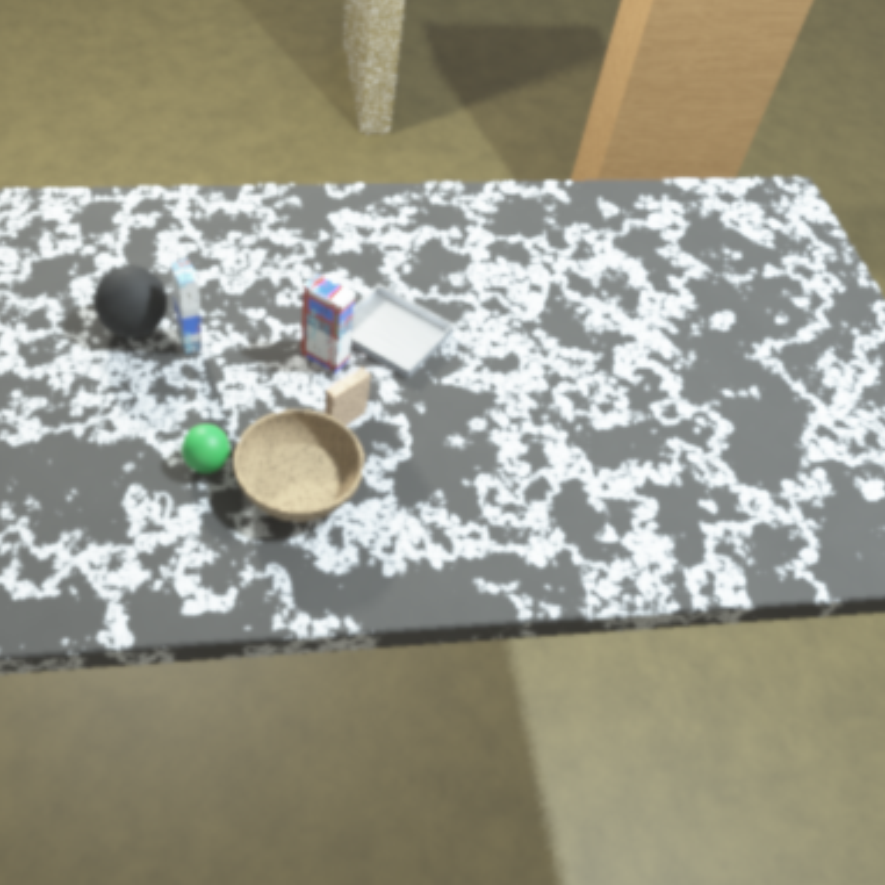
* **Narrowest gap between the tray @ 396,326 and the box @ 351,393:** 6 cm
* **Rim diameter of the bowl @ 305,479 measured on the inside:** 10 cm
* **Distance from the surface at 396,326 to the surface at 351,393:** 14 cm
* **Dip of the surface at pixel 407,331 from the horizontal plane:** 0 degrees
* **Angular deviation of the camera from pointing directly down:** 39 degrees
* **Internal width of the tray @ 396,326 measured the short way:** 7 cm
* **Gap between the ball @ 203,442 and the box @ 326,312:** 13 cm
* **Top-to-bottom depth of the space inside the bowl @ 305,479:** 3 cm
